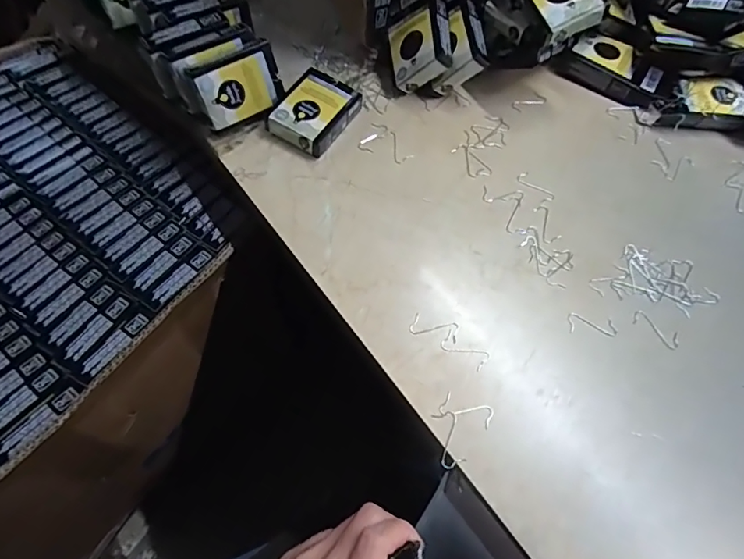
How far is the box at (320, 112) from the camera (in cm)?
42.5
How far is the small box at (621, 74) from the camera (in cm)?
46.7
